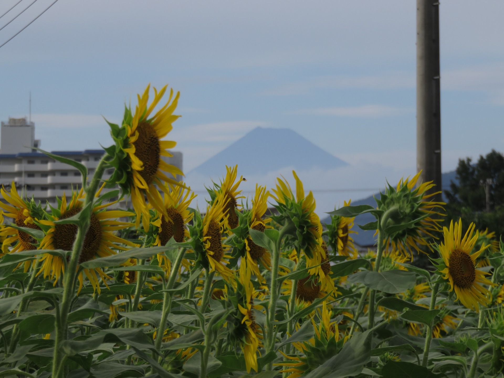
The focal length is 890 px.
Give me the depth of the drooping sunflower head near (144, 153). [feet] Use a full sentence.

The depth of the drooping sunflower head near (144, 153) is 5.3 ft.

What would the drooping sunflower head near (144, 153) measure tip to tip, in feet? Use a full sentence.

The longest measurement of the drooping sunflower head near (144, 153) is around 0.9 ft.

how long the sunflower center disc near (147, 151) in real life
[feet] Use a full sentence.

Judging from the image, the sunflower center disc near (147, 151) is about 0.4 ft long.

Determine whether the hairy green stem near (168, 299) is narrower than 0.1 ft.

Yes

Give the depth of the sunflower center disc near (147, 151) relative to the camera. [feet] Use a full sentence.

The depth at the sunflower center disc near (147, 151) is 5.3 ft.

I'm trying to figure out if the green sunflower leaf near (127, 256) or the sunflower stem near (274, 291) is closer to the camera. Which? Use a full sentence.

Looking at the green sunflower leaf near (127, 256) and the sunflower stem near (274, 291), what sits nearer the lens is the green sunflower leaf.

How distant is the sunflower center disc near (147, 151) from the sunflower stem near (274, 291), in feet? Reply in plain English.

Straight-line distance, the sunflower stem near (274, 291) to the sunflower center disc near (147, 151): 1.7 ft.

